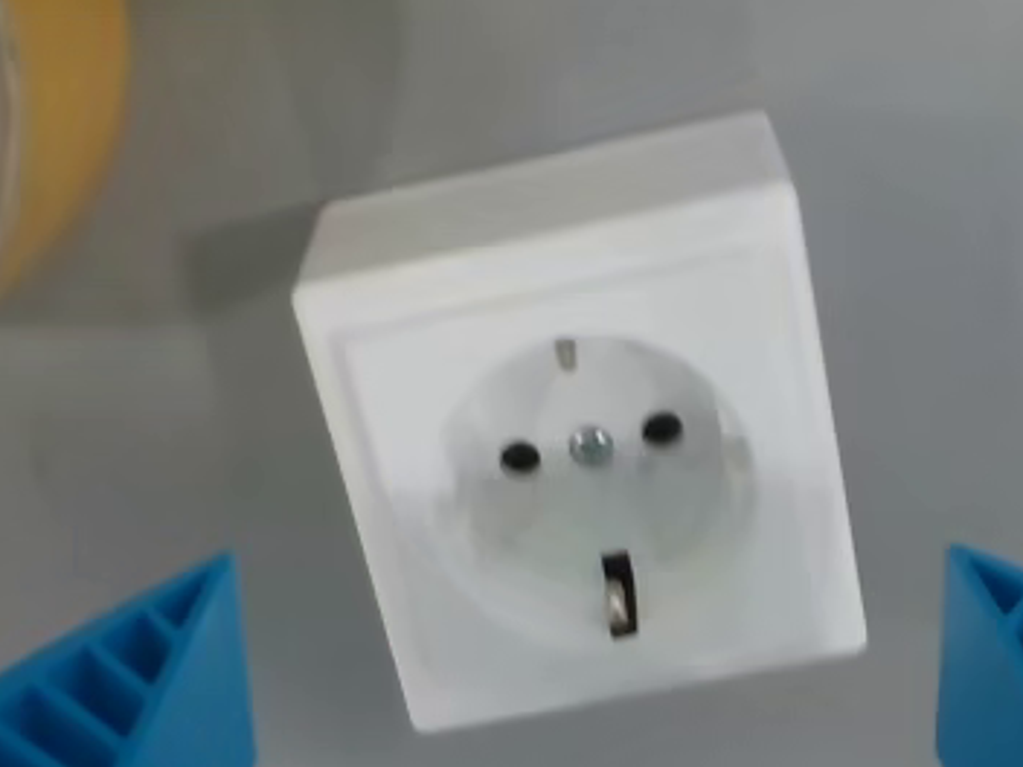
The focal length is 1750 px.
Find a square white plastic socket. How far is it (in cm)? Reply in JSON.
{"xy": [568, 355], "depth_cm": 21.8}
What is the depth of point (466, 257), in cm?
20.9
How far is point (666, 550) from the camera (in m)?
0.230
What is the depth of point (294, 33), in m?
0.240
